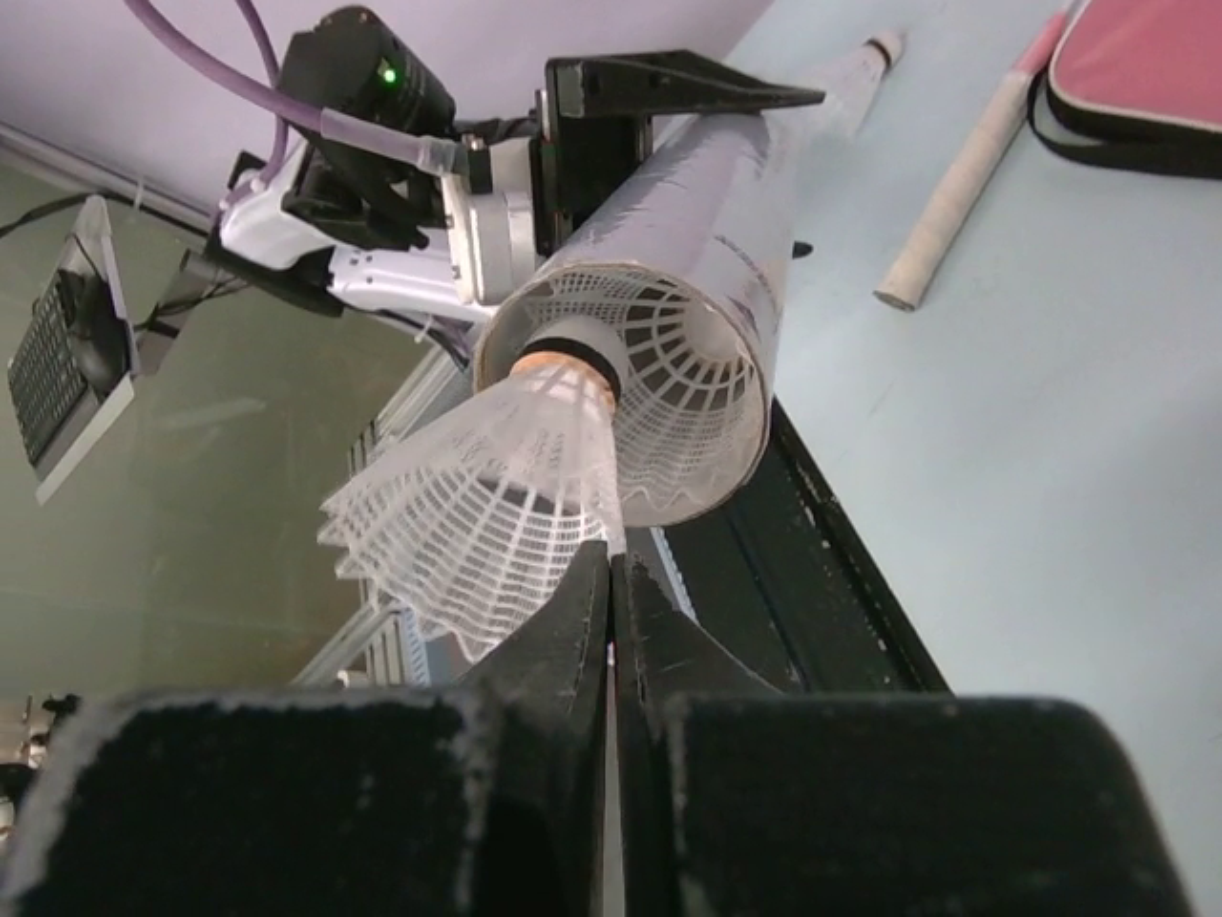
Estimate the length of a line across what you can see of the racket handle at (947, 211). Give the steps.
Real size ≈ 16.4 cm
Edges: (892, 305), (1028, 75)
Size in pixels = √((1028 - 892)² + (305 - 75)²) = 267 px
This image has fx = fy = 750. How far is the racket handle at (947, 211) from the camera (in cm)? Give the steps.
Distance = focal length × real size / size in pixels = 750 × 16.4 / 267 = 46.1 cm
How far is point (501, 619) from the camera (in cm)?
15.7
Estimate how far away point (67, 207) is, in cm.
70.3
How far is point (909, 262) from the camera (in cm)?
49.6
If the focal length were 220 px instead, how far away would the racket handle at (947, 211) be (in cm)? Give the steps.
Distance = focal length × real size / size in pixels = 220 × 16.4 / 267 = 13.5 cm
